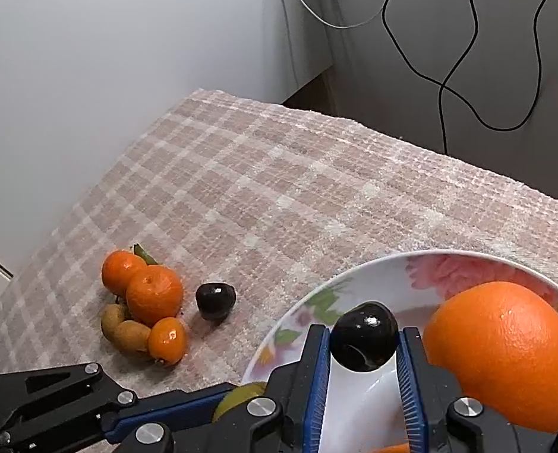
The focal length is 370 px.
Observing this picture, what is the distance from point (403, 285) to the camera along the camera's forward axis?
168 mm

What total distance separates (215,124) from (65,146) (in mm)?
193

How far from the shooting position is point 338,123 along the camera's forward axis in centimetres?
30.6

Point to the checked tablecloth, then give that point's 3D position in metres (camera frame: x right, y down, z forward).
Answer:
(296, 184), at (0.013, -0.032, 0.276)

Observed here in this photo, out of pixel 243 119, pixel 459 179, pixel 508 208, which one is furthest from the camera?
pixel 243 119

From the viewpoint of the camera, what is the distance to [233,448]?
6.5 centimetres

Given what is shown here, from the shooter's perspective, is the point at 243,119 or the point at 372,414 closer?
the point at 372,414

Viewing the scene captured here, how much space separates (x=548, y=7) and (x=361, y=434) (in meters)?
0.468

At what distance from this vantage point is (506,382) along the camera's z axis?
92 mm

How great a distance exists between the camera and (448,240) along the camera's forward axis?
0.668 ft

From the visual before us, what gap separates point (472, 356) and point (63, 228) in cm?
40.9

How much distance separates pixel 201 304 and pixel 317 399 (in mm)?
143

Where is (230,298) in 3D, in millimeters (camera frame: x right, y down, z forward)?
(-30, 43, 218)

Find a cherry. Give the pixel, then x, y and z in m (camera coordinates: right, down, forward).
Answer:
(364, 336), at (0.026, 0.034, 0.107)

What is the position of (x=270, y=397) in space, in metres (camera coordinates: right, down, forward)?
(-0.004, 0.040, 0.081)

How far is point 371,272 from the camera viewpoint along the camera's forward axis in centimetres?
17.2

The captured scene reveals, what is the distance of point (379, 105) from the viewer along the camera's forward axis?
0.629 m

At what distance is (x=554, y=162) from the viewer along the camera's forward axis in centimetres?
43.4

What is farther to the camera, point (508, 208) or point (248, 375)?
point (508, 208)
